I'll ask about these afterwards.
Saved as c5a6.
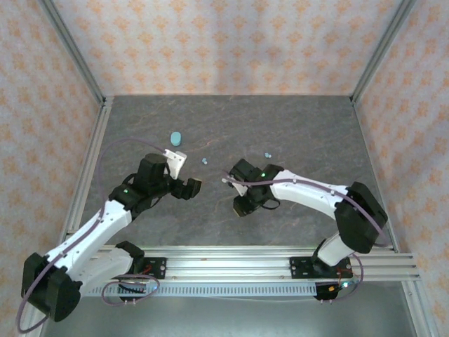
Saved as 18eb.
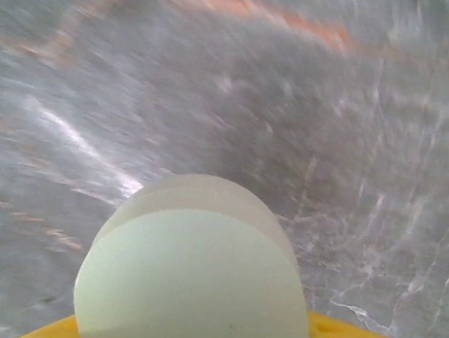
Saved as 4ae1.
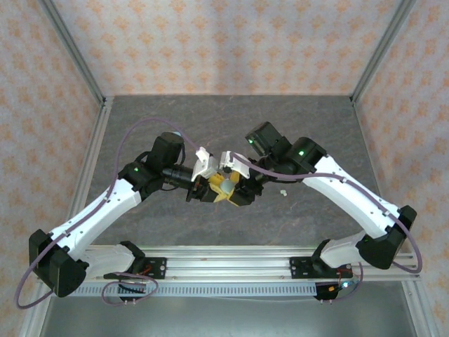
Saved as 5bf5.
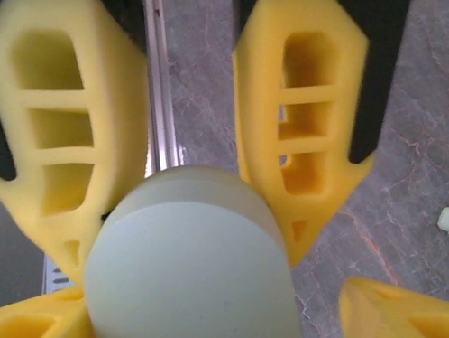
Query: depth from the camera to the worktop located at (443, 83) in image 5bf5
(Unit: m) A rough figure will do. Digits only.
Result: 0.35
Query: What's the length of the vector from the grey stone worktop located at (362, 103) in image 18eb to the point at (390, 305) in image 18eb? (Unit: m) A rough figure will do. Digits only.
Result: 0.08
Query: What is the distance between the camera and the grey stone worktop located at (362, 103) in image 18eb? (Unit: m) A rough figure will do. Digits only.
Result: 0.13
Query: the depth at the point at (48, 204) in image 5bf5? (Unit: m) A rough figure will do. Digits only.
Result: 0.07
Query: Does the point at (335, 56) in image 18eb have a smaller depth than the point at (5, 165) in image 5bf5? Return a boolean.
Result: False
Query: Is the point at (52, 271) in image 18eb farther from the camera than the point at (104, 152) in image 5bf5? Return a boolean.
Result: True
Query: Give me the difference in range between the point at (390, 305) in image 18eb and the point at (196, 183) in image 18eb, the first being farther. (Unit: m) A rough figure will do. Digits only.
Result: 0.07
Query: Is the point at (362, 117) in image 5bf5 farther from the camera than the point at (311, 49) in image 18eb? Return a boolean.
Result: False
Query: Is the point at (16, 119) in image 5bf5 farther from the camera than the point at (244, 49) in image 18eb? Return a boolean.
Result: False
